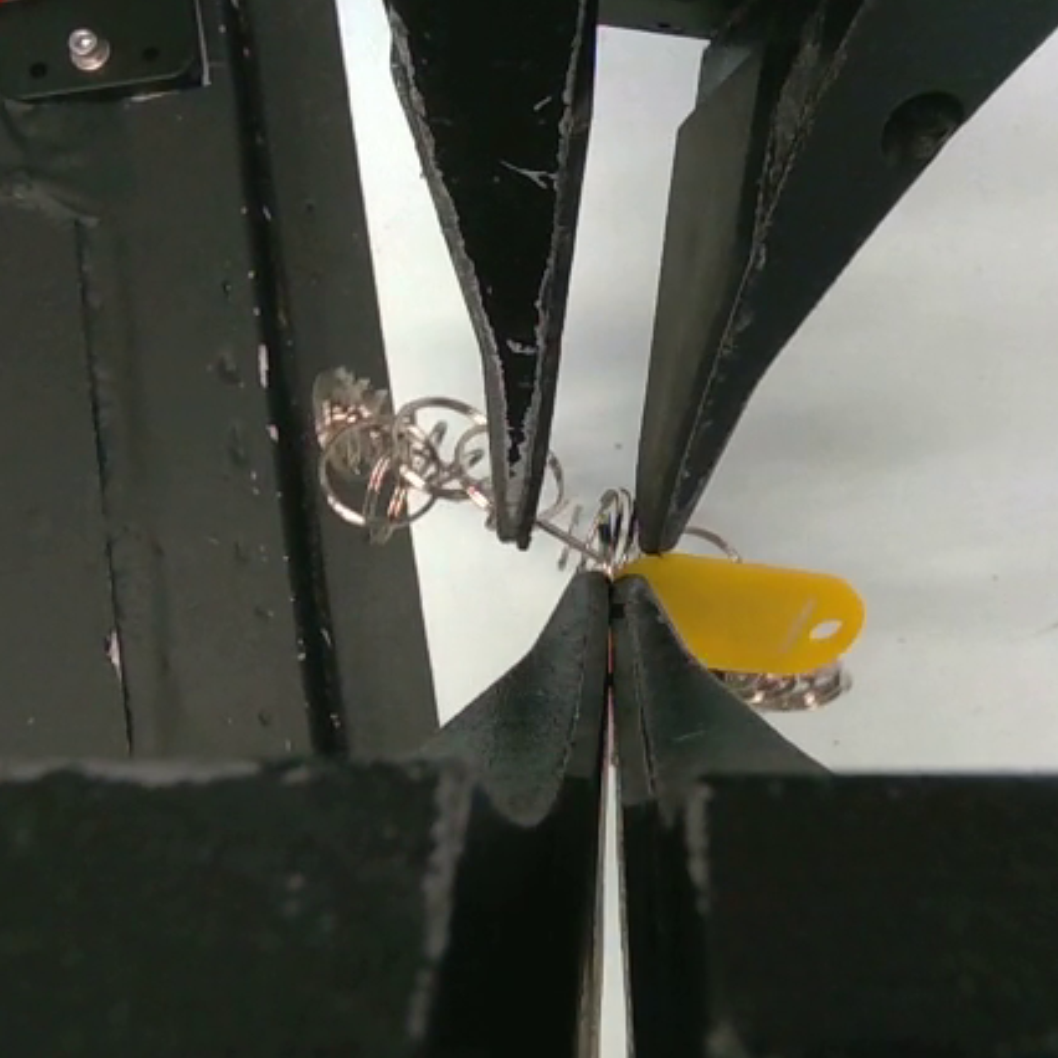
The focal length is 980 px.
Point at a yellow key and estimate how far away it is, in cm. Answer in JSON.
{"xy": [743, 617], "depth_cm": 16.2}
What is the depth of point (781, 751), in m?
0.08
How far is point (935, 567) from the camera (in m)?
0.34
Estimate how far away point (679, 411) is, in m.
0.14
